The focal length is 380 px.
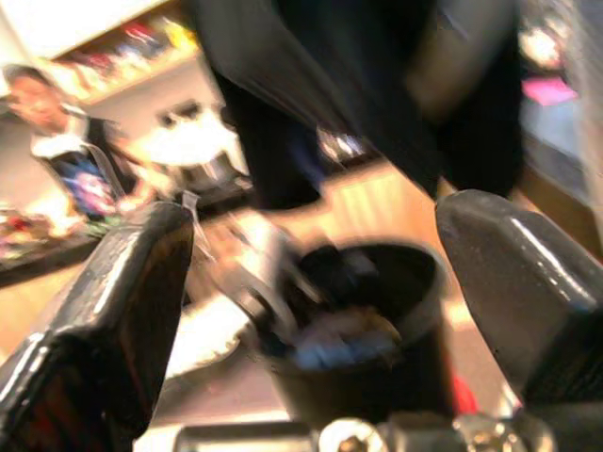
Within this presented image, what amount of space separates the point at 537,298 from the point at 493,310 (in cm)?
1.6

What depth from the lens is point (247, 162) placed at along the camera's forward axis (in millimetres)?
513

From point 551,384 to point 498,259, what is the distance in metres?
0.023

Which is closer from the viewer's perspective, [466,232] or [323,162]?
[466,232]

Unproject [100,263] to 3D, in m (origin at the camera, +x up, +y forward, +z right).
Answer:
(-0.007, 0.064, -0.034)

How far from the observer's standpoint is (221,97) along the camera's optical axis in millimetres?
473

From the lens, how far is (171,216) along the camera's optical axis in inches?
3.29

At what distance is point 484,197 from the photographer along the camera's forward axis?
8.5cm

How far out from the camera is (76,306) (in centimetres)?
5.8

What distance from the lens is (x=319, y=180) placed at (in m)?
0.557

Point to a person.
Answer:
(66, 152)

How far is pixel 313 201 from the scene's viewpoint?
550mm

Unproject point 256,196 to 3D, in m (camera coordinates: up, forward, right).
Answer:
(0.035, 0.519, -0.061)

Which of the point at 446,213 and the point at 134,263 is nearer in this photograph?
the point at 134,263

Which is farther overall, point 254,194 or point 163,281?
point 254,194

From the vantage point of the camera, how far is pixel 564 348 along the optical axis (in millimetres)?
61
